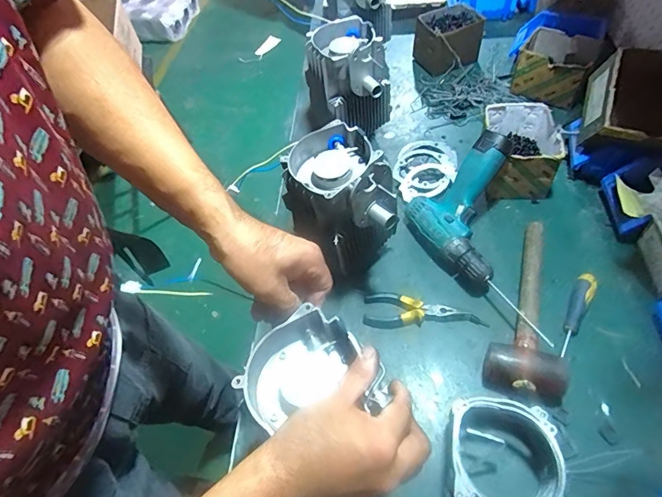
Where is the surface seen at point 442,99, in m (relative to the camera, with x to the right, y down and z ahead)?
(0.249, -0.332, 0.902)

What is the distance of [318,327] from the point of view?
0.420 metres

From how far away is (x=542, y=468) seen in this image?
0.475 meters

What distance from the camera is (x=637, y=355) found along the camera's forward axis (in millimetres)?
540

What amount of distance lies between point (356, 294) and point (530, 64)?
0.627 metres

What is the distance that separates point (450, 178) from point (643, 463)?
499mm

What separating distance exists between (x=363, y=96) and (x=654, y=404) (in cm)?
63.5

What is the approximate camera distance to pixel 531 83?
0.874 metres

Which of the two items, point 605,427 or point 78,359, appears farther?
point 605,427

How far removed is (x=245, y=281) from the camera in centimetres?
38.6

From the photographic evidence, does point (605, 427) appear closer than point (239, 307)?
Yes

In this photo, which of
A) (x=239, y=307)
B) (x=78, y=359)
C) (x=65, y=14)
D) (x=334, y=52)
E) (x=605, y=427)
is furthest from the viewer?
(x=239, y=307)

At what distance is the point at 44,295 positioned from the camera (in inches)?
9.54

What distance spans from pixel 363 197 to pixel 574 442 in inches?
15.54

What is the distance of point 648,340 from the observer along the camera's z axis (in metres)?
0.549

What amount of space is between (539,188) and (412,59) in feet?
1.649

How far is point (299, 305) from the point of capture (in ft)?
1.371

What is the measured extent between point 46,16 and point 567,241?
0.720 meters

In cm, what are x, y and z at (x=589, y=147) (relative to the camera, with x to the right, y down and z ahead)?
(46.2, -18.1, 70.8)

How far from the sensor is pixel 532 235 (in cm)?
65.0

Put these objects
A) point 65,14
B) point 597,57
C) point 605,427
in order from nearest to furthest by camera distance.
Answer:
point 65,14, point 605,427, point 597,57

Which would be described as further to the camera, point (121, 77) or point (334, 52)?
point (334, 52)

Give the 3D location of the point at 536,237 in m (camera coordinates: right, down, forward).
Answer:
(0.331, -0.018, 0.643)
